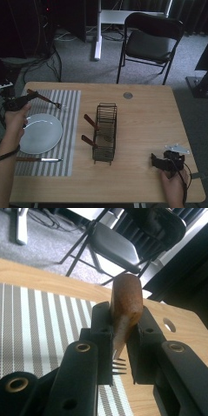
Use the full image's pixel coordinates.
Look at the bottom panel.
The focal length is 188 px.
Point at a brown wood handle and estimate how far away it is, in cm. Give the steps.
Location: (125, 309)
Edge pixels: (111, 316), (140, 315)
Apparent size = sqrt((140 - 111)^2 + (316 - 315)^2) = 29 px
True size ≈ 1.3 cm
Distance from the camera = focal length * true size / apparent size = 188 * 1.3 / 29 = 8.4 cm
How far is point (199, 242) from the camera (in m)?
1.354
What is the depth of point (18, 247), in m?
1.311
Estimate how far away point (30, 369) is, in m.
0.229
